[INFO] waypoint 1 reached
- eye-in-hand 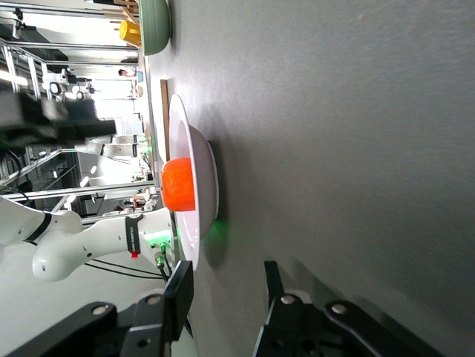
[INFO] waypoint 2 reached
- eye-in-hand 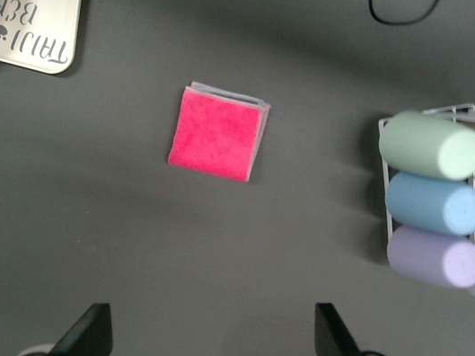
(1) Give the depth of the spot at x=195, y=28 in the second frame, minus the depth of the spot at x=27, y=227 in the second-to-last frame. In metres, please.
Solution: -0.281 metres
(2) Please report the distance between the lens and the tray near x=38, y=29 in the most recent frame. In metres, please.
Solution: 0.483 metres
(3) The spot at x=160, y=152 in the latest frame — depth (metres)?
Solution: 0.521 metres
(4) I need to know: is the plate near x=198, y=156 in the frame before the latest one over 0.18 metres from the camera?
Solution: yes
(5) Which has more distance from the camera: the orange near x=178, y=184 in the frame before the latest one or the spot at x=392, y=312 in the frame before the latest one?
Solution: the orange near x=178, y=184 in the frame before the latest one
